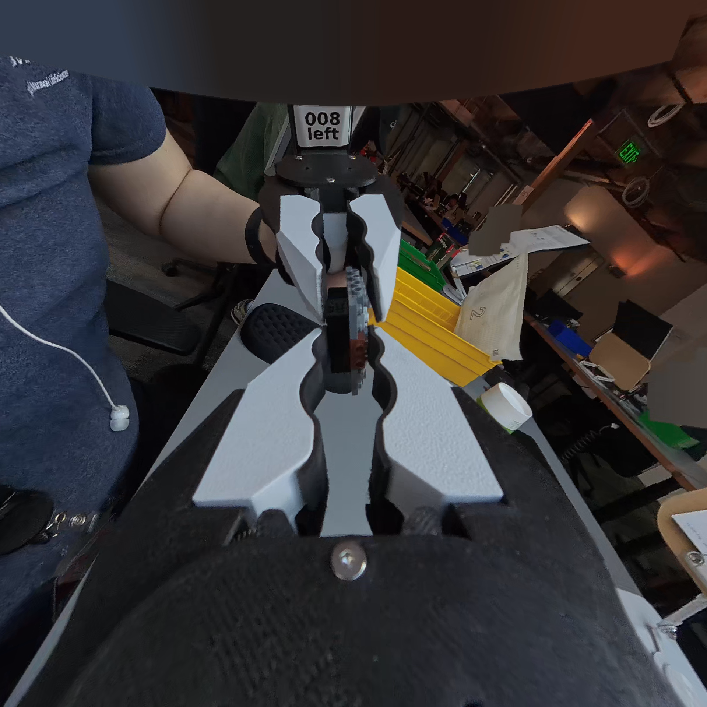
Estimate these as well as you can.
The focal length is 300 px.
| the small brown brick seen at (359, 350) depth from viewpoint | 5.2 inches |
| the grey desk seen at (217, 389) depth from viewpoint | 12.7 inches |
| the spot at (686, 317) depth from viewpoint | 158.4 inches |
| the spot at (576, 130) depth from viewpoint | 170.7 inches |
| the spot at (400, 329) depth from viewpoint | 23.2 inches |
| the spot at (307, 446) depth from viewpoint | 3.0 inches |
